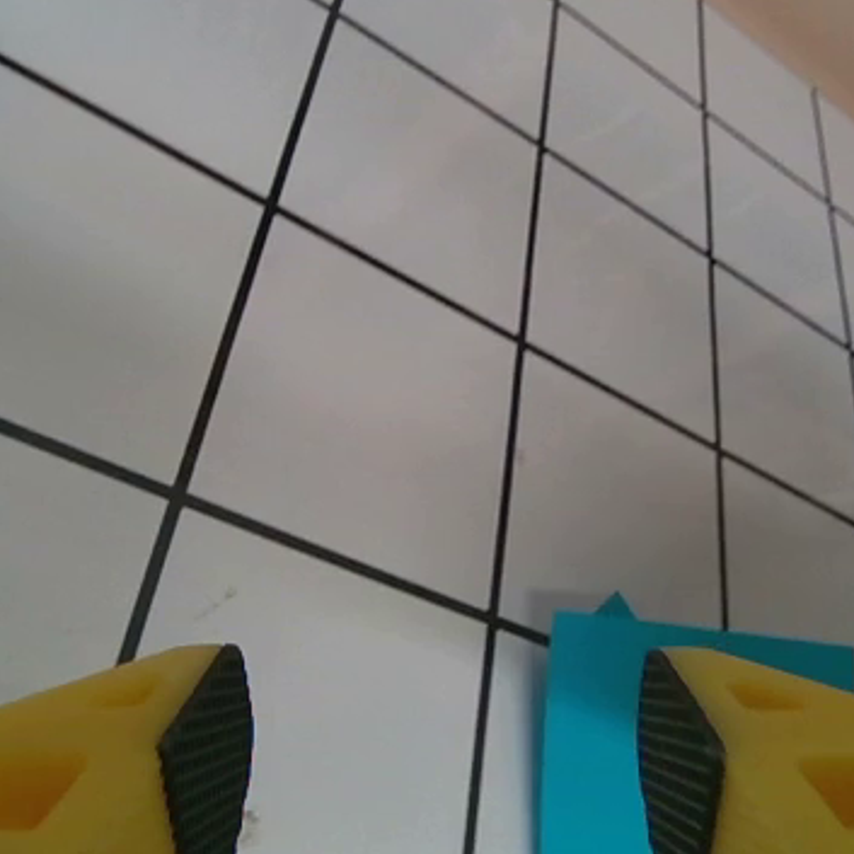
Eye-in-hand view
How do I get my jaws over to the teal paper at pixel column 593, row 843? Need all three directions. Roughly is fine. Tell me briefly.
0.04m to the right, 0.16m down and 0.10m forward, gripper frame.
